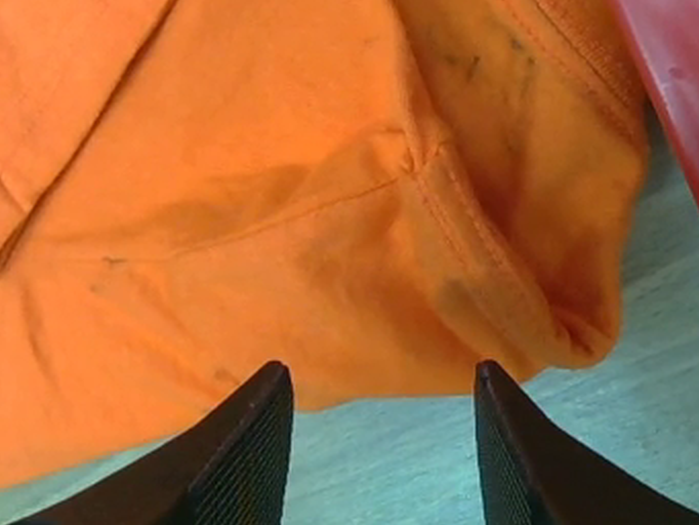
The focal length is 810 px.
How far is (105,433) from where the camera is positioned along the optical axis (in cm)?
25.5

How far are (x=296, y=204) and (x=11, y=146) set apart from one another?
3.96 inches

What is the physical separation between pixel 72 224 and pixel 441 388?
122mm

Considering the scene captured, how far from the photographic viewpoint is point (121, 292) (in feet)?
0.775

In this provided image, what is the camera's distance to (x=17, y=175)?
9.55 inches

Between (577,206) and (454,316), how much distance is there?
0.036 m

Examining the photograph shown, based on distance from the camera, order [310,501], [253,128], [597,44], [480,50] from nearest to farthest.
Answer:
[597,44] → [480,50] → [253,128] → [310,501]

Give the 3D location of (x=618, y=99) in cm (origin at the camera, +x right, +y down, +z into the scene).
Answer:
(5.6, -3.4, 16.3)

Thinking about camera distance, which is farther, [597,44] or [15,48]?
[15,48]

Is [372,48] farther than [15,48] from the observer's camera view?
No

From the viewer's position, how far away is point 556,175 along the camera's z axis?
0.567ft

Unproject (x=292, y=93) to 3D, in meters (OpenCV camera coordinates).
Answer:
(-0.014, -0.043, 0.207)

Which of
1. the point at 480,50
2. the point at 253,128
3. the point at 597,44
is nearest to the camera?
the point at 597,44

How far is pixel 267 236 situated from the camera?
191 millimetres

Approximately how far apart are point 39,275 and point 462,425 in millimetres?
137

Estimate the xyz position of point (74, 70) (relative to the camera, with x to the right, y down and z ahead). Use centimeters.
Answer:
(-7.7, -5.4, 23.3)

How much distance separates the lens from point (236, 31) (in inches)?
8.27

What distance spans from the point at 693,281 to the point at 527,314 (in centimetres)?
4.2

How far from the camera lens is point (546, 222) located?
6.89 inches

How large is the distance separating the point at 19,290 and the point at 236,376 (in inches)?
3.27

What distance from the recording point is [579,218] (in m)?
0.170

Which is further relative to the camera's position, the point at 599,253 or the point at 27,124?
the point at 27,124

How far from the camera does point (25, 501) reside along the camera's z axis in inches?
11.12
